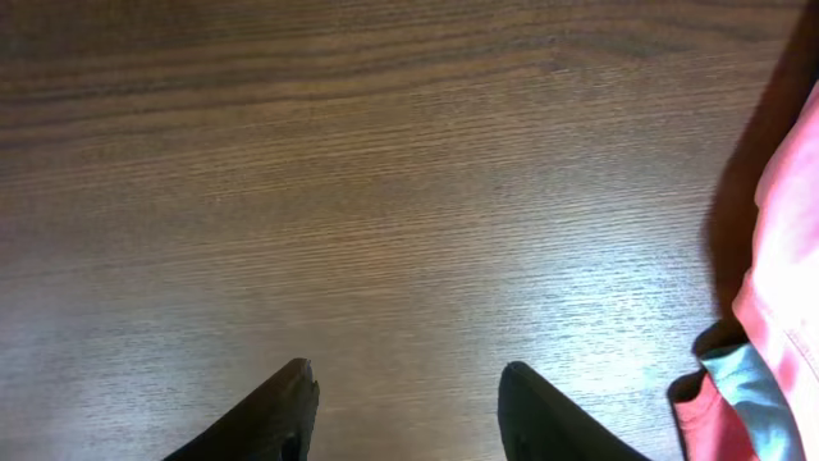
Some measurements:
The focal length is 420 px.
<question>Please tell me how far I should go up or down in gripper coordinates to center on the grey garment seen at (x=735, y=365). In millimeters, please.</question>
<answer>down: 93 millimeters</answer>
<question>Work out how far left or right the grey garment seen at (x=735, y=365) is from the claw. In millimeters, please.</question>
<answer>right: 183 millimeters</answer>
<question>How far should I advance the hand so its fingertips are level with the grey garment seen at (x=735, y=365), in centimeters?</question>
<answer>10.6 centimeters</answer>
